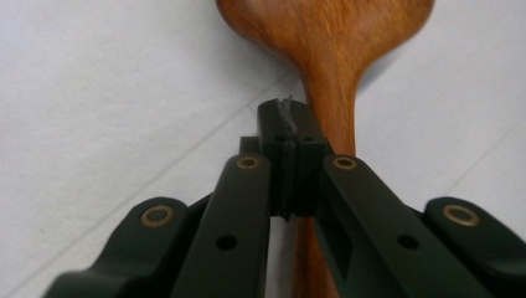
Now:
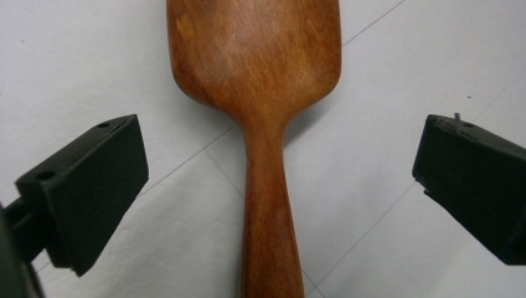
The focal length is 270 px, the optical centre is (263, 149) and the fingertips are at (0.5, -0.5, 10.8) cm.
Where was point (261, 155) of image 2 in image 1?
[331, 113]
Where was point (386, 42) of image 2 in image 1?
out of view
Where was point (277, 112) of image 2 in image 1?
[355, 56]
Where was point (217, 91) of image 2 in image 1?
[279, 24]
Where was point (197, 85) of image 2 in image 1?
[252, 14]
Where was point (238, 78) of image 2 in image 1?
[309, 7]
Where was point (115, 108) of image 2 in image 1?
[135, 54]
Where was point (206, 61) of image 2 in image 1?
out of view
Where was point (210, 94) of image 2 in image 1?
[268, 29]
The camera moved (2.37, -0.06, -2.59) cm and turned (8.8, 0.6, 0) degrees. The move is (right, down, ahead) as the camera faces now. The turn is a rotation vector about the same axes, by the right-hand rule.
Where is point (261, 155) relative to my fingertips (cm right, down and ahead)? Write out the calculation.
In image 1: (331, 113)
Lens distortion: small
Without the rotation = (331, 113) rotated by (-8.8, -0.6, 0) degrees = (327, 155)
Parallax in x = 327 − 261 = 66 px
Pixels from centre = 327 − 263 = 64 px
Depth = (focal length × move right − pixels from centre × move ahead) / parallax = (270 × 2.37 − 64 × (-2.59)) / 66 = (639.9 − (-165.76)) / 66 = 805.66 / 66 = 12.2 cm
Right of the camera = (x − centre x) × depth / focal length = (261 − 263) × 12.2 / 270 = -0.1 cm
Down from the camera = (y − centre y) × depth / focal length = (155 − 149) × 12.2 / 270 = 0.3 cm
Offset = (right, down, depth) − fingertips = (-0.1, 0.3, 12.2) − (0.5, -0.5, 10.8) = (-0.6, 0.8, 1.4) cm
Between the fingers? maybe
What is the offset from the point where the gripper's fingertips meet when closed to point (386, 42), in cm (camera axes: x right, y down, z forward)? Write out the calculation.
In image 1: out of view, so can't triangulate
Depth ≈ 17.5 cm
Right of the camera = (x − centre x) × depth / focal length = (386 − 263) × 17.5 / 270 = 8.0 cm
Down from the camera = (y − centre y) × depth / focal length = (42 − 149) × 17.5 / 270 = -6.9 cm
Offset = (right, down, depth) − fingertips = (8.0, -6.9, 17.5) − (0.5, -0.5, 10.8) = (7.5, -6.4, 6.7) cm
Between the fingers? no
